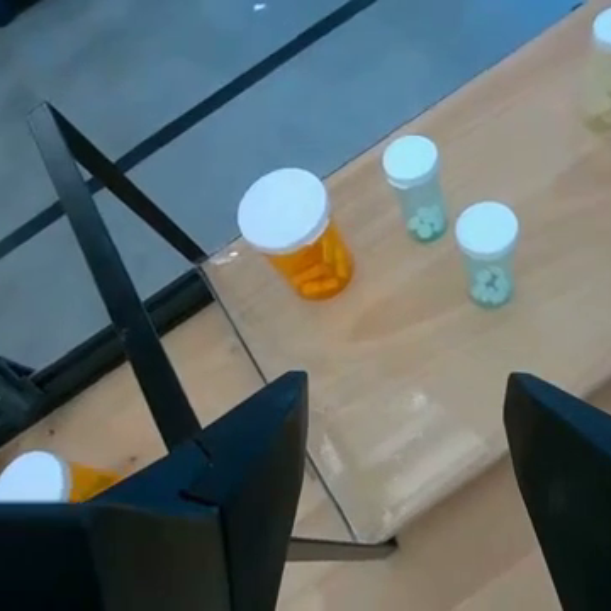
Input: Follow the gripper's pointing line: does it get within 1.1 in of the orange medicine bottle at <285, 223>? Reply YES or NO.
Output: NO.
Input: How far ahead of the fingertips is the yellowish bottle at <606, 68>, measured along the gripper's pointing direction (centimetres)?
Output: 21 cm.
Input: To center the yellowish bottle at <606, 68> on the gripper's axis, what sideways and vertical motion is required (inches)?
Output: 5 in to the right, then 3 in up.
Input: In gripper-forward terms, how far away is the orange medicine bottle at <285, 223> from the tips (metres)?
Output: 0.16 m.
